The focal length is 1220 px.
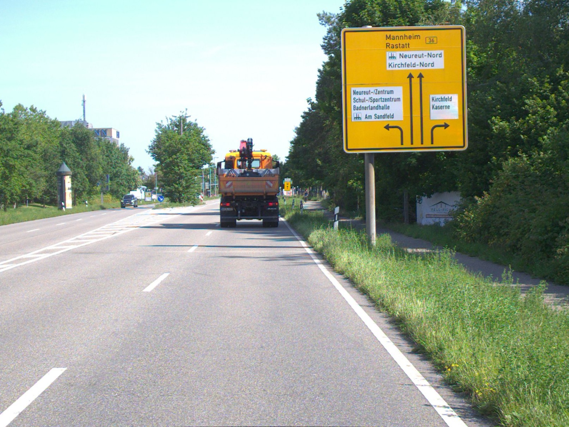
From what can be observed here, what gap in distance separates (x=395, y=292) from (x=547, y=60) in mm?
27977

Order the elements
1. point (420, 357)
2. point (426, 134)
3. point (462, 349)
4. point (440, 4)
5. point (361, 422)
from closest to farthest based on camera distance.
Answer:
point (361, 422) < point (462, 349) < point (420, 357) < point (426, 134) < point (440, 4)

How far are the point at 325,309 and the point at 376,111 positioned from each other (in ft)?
55.0

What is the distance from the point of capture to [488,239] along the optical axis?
102ft

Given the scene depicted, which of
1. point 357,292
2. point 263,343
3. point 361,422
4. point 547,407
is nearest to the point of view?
point 547,407

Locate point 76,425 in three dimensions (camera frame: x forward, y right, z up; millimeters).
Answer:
(7804, -1335, -1349)

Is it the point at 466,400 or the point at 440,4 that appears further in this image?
the point at 440,4

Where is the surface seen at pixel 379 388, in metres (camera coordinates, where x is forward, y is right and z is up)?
(9.42, 0.74, -1.34)

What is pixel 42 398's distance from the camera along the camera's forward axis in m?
8.77

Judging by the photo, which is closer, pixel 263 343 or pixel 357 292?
pixel 263 343

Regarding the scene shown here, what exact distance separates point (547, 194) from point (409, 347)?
1761 centimetres

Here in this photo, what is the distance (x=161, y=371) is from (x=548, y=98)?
25439 millimetres

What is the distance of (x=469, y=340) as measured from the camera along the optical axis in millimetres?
10060

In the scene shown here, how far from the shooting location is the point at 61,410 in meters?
8.26

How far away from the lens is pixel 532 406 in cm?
768

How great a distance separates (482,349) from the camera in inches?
364

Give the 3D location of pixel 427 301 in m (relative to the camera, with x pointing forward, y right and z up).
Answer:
(14.37, 1.69, -1.03)

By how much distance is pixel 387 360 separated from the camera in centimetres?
1079

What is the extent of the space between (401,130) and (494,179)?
4.59m

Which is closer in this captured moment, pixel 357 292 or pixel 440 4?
pixel 357 292

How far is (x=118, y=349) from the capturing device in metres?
11.4

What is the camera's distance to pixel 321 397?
8874mm

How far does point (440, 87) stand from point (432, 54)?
0.85 metres
